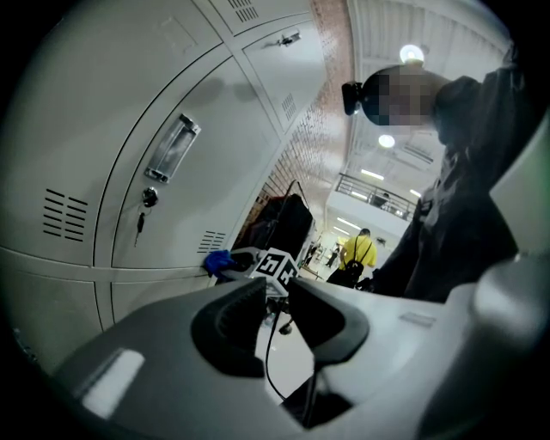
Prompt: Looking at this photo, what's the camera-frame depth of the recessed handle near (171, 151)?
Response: 14.9 centimeters

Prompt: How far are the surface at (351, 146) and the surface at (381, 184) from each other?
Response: 188.4 centimeters

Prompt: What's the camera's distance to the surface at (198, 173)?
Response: 20.4 centimeters

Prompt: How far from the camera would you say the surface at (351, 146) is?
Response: 398.9 centimeters

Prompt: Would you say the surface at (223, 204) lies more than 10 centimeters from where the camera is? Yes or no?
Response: Yes

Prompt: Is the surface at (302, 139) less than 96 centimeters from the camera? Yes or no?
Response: No

